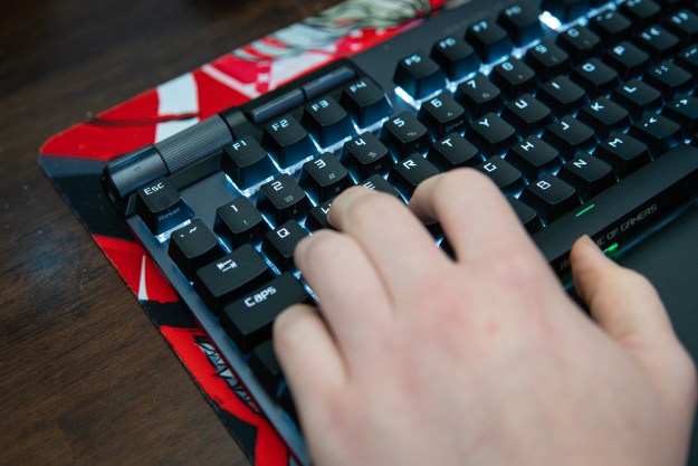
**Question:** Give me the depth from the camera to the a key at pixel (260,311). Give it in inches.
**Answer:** 15.3 in

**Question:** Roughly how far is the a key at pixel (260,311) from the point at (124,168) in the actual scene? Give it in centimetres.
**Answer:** 8.5 cm

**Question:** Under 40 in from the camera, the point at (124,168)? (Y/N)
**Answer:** Y

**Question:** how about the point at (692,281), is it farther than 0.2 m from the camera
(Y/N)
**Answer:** Y

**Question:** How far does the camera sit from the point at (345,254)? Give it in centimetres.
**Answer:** 36.7 cm

